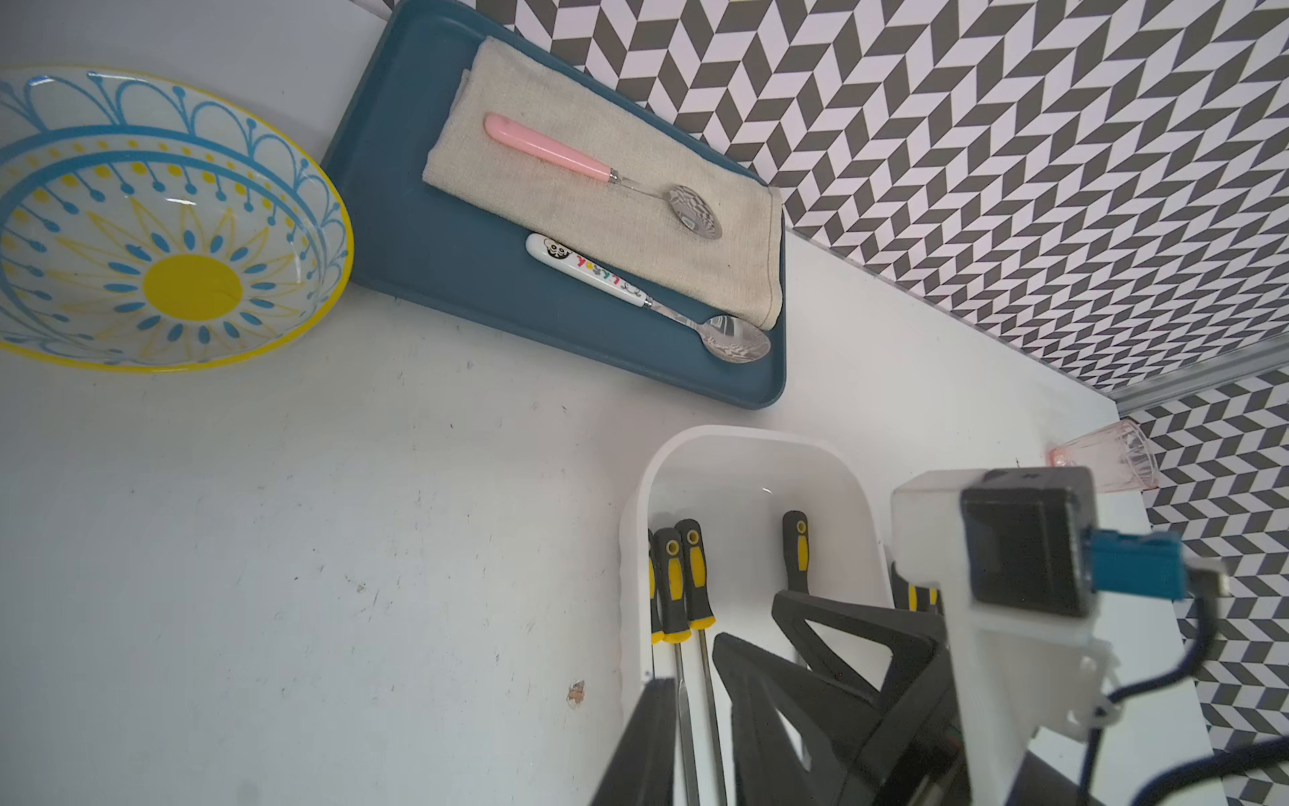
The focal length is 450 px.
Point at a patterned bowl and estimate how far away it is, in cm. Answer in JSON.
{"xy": [176, 256], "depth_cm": 22.4}
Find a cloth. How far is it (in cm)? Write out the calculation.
Location: (624, 228)
Opposite edges: (453, 107), (779, 258)
Size in pixels = √((779 - 453)² + (258 - 107)²) = 359 px
Physical size ≈ 28.0 cm
Depth = focal length × physical size / size in pixels = 450 × 28.0 / 359 = 35.1 cm
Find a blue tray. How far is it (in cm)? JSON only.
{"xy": [440, 253], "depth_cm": 29.1}
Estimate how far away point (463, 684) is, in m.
0.23
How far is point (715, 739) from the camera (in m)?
0.27
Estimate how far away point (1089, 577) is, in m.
0.11
